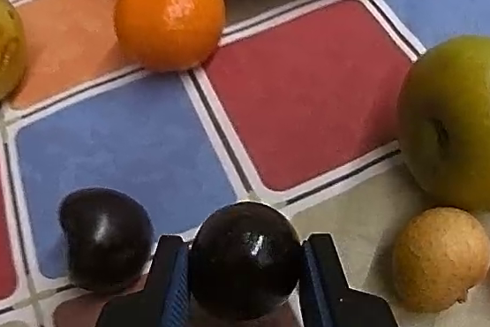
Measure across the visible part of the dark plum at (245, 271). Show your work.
Real size ≈ 2.7 cm
Opposite edges: (245, 201), (245, 321)
Apparent size = 321 − 201 = 120 px
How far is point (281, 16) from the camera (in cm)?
21.2
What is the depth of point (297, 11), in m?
0.213
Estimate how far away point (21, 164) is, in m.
0.186
